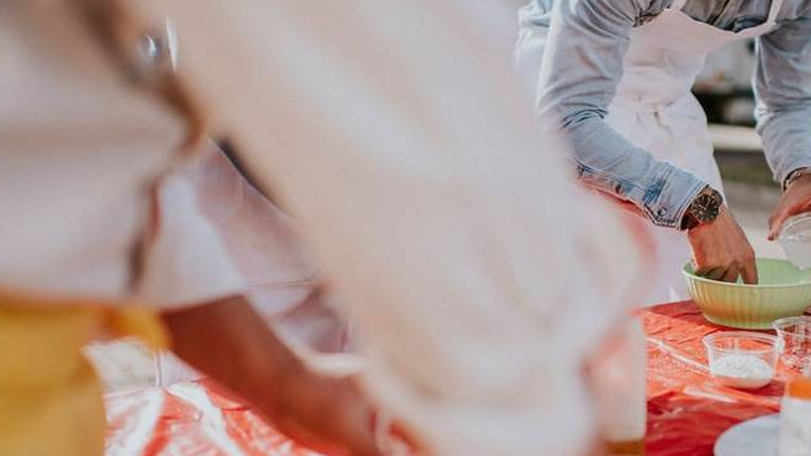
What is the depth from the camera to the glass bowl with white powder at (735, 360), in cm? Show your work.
Opposite edges: (706, 359), (778, 359)
Real size parallel to the image plane ~ 12.6 cm
Size in pixels = 778 - 706 = 72 px
Focal length ~ 1010 px
Distance from the camera = focal length * real size / size in pixels = 1010 * 12.6 / 72 = 176.8 cm
